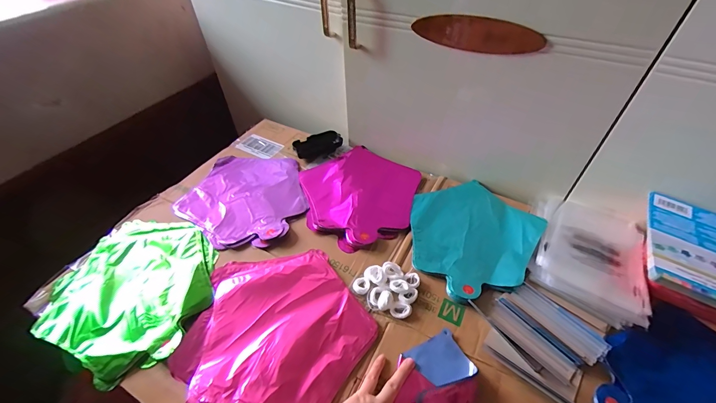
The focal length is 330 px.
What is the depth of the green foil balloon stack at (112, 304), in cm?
49.9
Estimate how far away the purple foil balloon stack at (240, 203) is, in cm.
63.0
